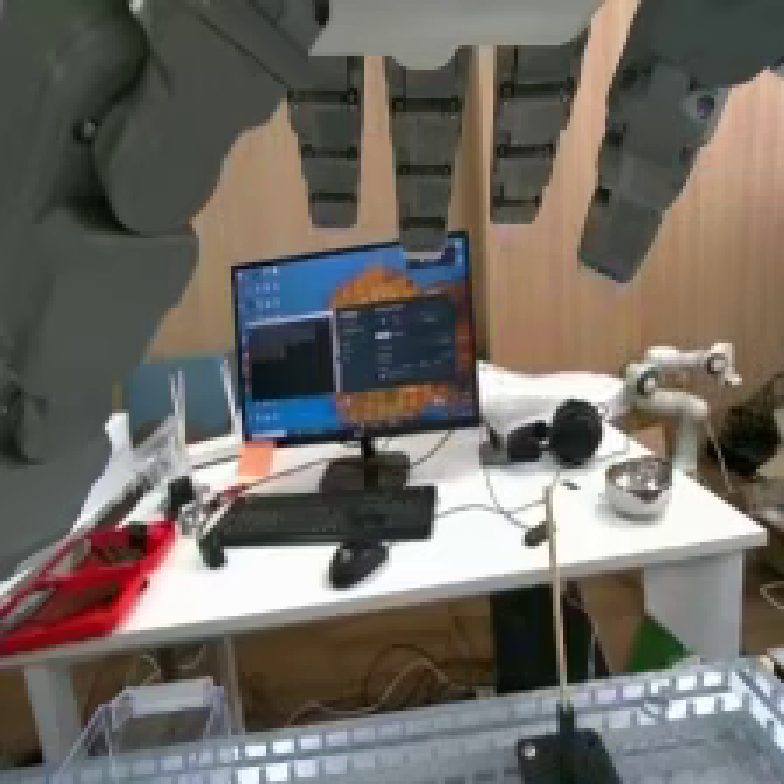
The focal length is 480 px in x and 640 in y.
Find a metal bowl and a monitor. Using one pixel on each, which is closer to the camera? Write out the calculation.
Metal bowl: pixel (642, 488), depth: about 82.2 cm
Monitor: pixel (372, 341), depth: about 107.7 cm
Depths: 82.2 < 107.7
Closer: metal bowl
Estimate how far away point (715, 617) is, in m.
0.76
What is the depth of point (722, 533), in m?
0.76
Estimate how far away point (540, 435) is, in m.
1.14
